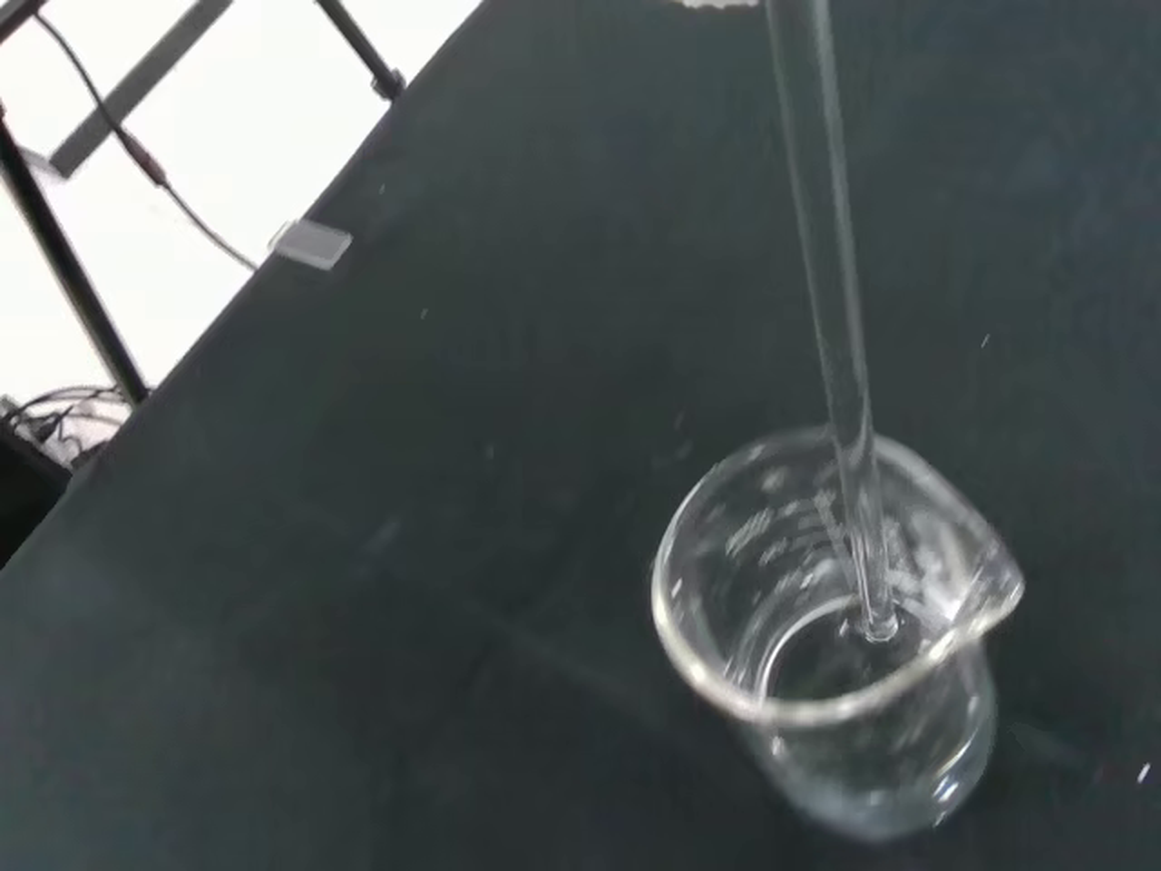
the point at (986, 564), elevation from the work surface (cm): 9
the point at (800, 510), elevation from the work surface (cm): 7
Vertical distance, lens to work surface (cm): 32
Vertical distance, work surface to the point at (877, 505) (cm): 8
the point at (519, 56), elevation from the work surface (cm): 0
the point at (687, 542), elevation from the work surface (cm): 9
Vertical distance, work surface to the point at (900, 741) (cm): 7
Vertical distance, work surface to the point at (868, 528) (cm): 6
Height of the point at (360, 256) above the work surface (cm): 0
